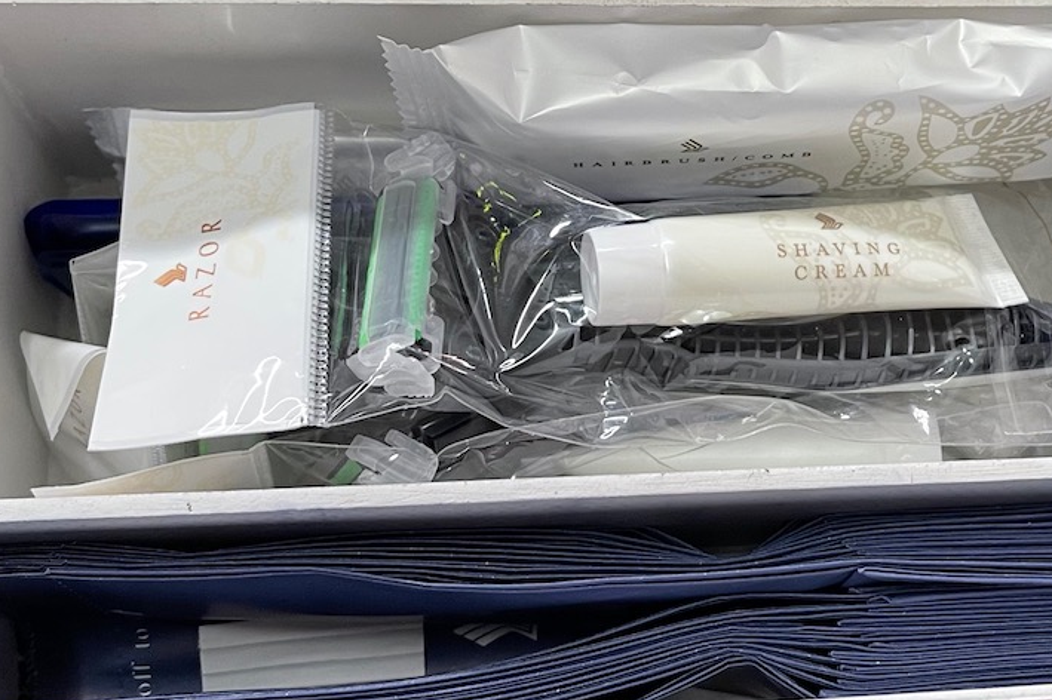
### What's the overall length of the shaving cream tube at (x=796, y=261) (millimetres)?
77

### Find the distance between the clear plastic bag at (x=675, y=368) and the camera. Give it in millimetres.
369

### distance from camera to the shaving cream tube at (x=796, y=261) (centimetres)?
36.7

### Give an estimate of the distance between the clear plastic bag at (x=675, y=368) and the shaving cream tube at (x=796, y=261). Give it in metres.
0.030

